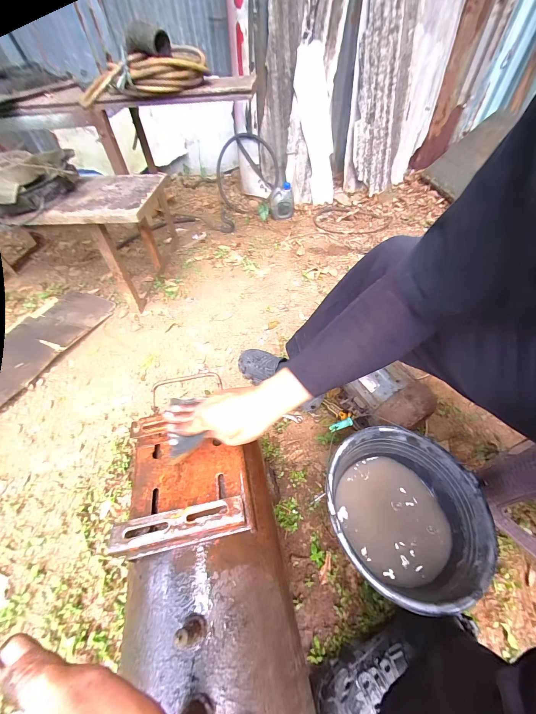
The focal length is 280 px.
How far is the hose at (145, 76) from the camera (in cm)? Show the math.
Opposite edges: (81, 96), (210, 74)
Physical span ≈ 34.5 cm
Span in the image = √((210 - 81)² + (96 - 74)²) = 131 px
Depth = focal length · physical span / span in the image = 280 · 34.5 / 131 = 73.7 cm
